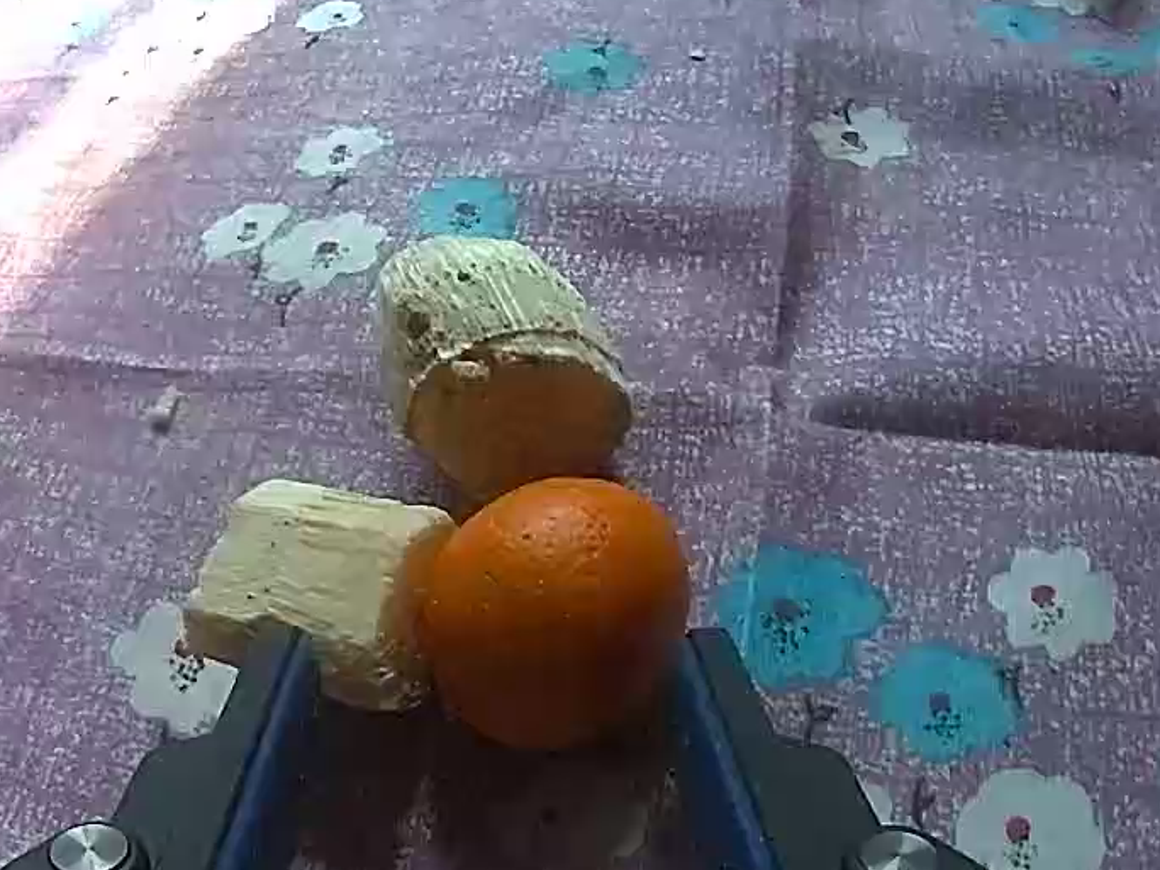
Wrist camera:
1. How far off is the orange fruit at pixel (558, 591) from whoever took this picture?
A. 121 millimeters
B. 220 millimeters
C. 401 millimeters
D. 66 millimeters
A. 121 millimeters
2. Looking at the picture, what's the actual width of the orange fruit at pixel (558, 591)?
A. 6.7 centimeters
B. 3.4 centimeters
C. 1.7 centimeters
B. 3.4 centimeters
